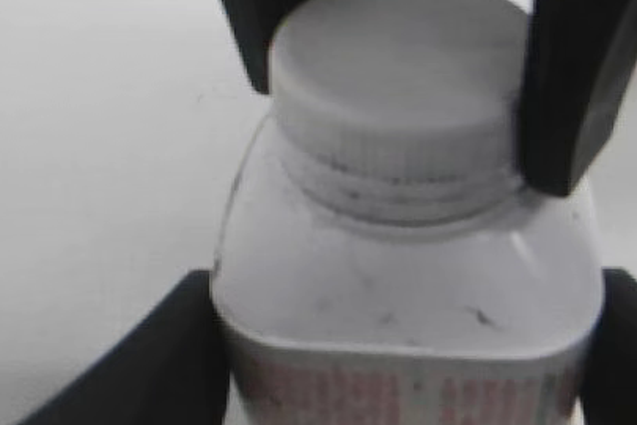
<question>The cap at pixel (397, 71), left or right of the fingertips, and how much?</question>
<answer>The TCP must translate sideways to align with the cap at pixel (397, 71), by 1 mm left.</answer>
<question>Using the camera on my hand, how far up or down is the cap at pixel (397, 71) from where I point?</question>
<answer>Seen from the wrist camera, the cap at pixel (397, 71) sits off the gripper axis vertically, at 43 mm up.</answer>
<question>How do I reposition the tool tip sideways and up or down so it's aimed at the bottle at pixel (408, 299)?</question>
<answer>The gripper is lined up with the bottle at pixel (408, 299) once it moves 0 mm right and 15 mm up.</answer>
